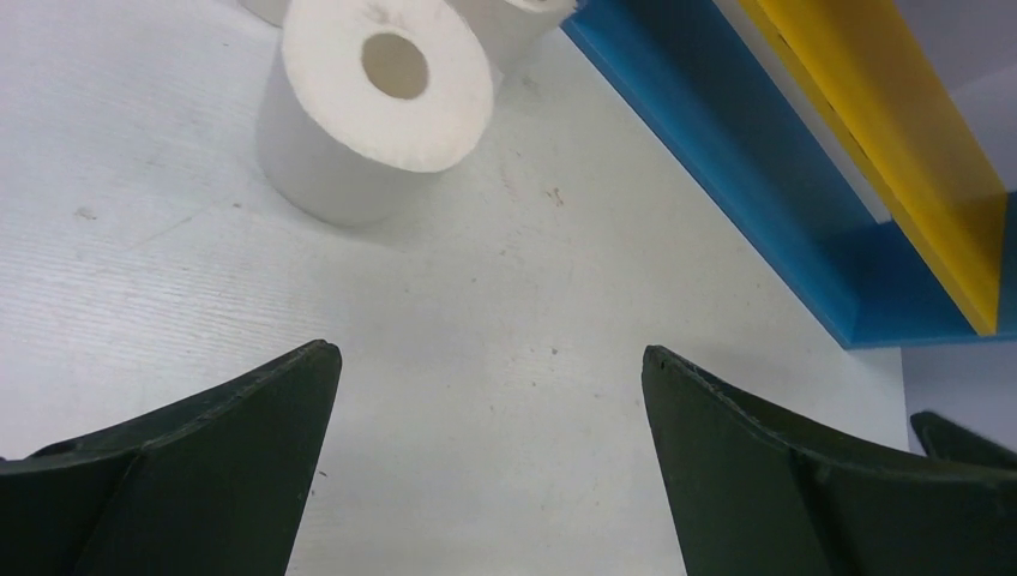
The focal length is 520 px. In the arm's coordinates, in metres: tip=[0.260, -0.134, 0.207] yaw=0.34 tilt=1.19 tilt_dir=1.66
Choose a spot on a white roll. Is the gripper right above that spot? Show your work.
White roll: at (379, 93)
Where the gripper would land: (324, 383)
Error right in the picture ≈ -0.011 m, after correcting for the viewing angle (in raw pixels, the point is right of the landing spot)
Error up in the picture ≈ 0.134 m
Picture right, in the arm's axes = (cos(yaw), sin(yaw)) = (cos(0.34), sin(0.34)) = (0.943, 0.333)
Picture up, in the arm's axes = (-sin(yaw), cos(yaw)) = (-0.333, 0.943)
Move = error right * picture right + error up * picture up = -0.011 * (0.943, 0.333) + 0.134 * (-0.333, 0.943) = (-0.055, 0.123) m
Target = tip + move = (0.260, -0.134) + (-0.055, 0.123) = (0.205, -0.011) m
Length of the move = sqrt((-0.055)^2 + 0.123^2) = 0.135 m
Lined up (within 0.02 m)? 0.135 >= 0.02, so no
